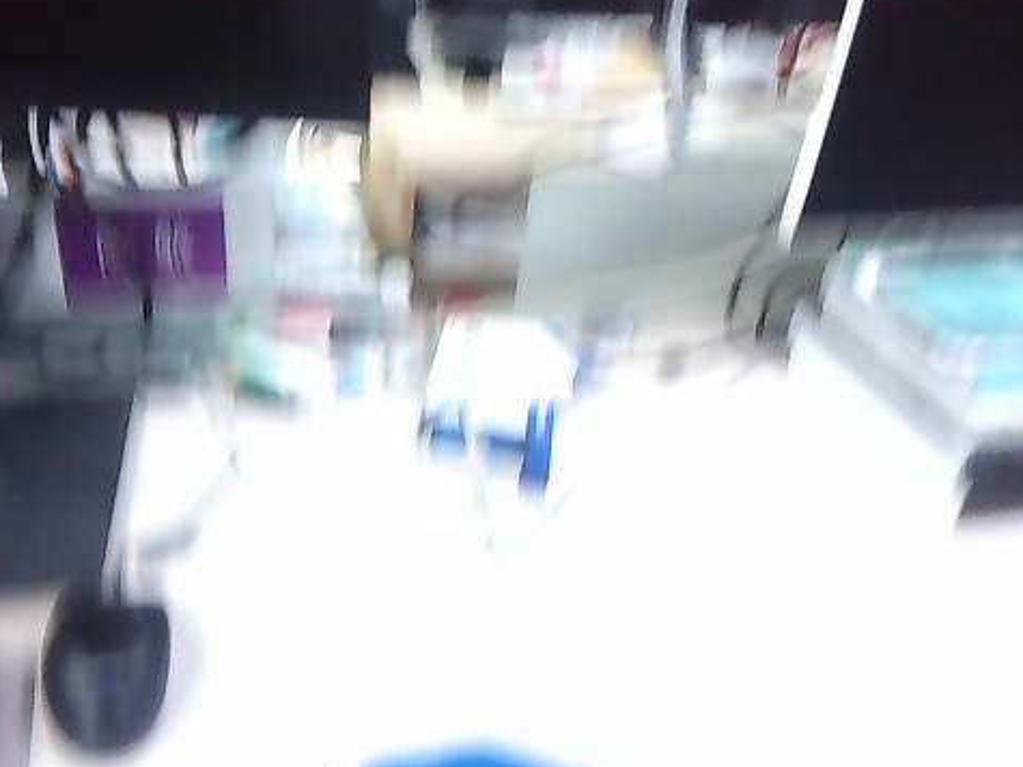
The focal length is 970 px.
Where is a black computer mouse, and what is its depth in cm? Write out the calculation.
Location: (108, 647)
Edge pixels: (87, 749), (120, 600)
Size in the image = √((120 - 87)² + (749 - 600)²) = 153 px
Physical size ≈ 7.9 cm
Depth = focal length · physical size / size in the image = 970 · 7.9 / 153 = 50.1 cm
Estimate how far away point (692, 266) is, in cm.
83.2
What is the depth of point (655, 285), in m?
0.835
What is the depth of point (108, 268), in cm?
68.9
